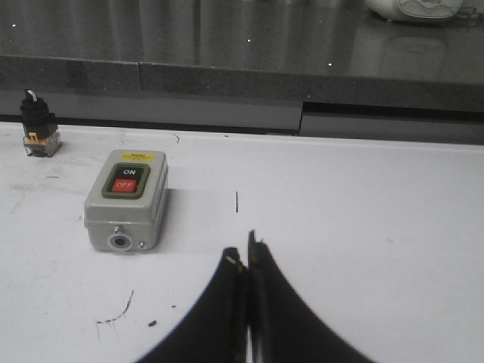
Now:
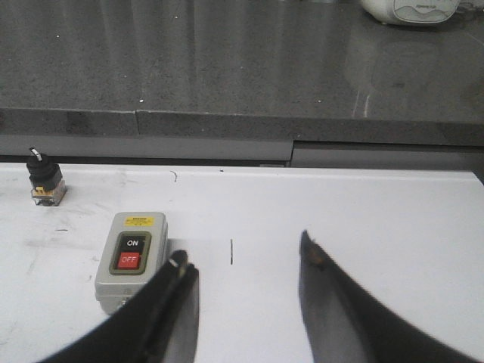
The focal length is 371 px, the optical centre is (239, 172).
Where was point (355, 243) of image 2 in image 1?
[372, 199]
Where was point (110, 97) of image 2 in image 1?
[113, 52]
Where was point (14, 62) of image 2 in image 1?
[17, 27]
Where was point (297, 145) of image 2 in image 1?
[306, 112]
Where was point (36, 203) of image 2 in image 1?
[28, 154]
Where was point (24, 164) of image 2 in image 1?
[18, 123]
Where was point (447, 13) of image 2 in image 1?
[452, 9]
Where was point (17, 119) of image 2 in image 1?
[14, 69]
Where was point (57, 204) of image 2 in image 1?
[50, 156]
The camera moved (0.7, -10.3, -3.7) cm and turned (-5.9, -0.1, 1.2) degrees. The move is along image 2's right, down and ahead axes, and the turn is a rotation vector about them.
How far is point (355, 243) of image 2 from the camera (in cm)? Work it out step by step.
Match in image 1: (372, 199)
Lens distortion: small
Without the rotation = (372, 199) rotated by (5.9, 0.1, -1.2) degrees = (373, 158)
Shift in y = 158 - 243 = -85 px
Pixels from centre = 158 - 172 = -14 px
Depth = (focal length * move down - pixels from centre * move ahead) / shift = (371 * (-10.3) - (-14) * (-3.7)) / (-85) = (-3821.3 - 51.8) / (-85) = -3873.1 / (-85) = 45.6 cm
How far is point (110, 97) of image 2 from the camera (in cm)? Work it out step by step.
Match in image 1: (113, 52)
Lens distortion: small
Without the rotation = (113, 52) rotated by (5.9, 0.1, -1.2) degrees = (106, 11)
Shift in y = 11 - 97 = -86 px
Pixels from centre = 11 - 172 = -161 px
Depth = (focal length * move down - pixels from centre * move ahead) / shift = (371 * (-10.3) - (-161) * (-3.7)) / (-86) = (-3821.3 - 595.7) / (-86) = -4417 / (-86) = 51.4 cm
